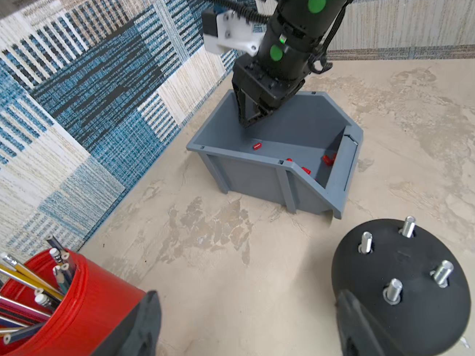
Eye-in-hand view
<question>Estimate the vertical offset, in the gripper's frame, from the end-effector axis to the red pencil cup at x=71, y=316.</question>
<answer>The TCP, moving up or down in the gripper's frame to center on the red pencil cup at x=71, y=316, needs to go 0.149 meters down.</answer>
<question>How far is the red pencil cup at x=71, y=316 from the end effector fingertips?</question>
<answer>Right now, the red pencil cup at x=71, y=316 is 0.251 meters from the gripper tips.</answer>
